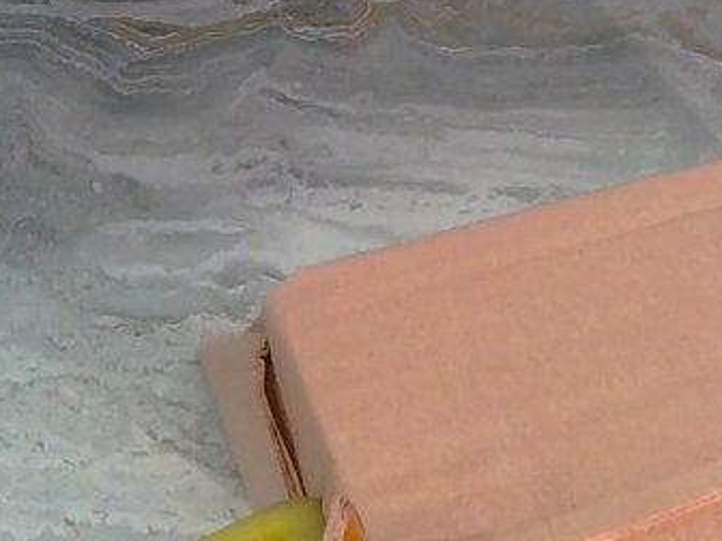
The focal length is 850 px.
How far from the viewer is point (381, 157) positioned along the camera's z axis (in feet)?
0.68

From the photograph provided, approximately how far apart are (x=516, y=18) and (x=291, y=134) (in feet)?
0.22

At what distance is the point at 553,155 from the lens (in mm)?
218

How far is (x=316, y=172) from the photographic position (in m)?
0.20

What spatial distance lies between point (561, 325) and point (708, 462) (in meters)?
0.02

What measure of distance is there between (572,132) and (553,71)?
16 millimetres

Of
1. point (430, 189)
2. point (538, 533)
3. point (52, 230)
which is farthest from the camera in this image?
point (430, 189)

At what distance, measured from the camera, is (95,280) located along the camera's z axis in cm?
18.8

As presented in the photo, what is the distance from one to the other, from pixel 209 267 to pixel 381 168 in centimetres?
4.8

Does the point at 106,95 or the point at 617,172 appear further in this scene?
the point at 617,172

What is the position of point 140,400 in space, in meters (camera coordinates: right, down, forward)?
(-0.050, 0.029, 0.190)

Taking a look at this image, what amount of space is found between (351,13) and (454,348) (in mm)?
139

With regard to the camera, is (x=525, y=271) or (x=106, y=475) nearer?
(x=525, y=271)

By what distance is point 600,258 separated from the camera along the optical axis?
0.09 metres

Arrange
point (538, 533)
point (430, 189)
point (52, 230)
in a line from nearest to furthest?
point (538, 533), point (52, 230), point (430, 189)

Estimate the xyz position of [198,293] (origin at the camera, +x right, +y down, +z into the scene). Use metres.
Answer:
(-0.038, 0.005, 0.194)

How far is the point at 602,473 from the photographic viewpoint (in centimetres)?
8.2

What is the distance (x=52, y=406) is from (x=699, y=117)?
180 mm

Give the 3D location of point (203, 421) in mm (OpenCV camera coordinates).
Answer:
(-36, 35, 193)

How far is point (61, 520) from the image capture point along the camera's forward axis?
0.18 m

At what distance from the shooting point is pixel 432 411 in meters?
0.08

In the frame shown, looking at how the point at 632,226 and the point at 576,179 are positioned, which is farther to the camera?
the point at 576,179

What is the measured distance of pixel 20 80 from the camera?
0.611 feet
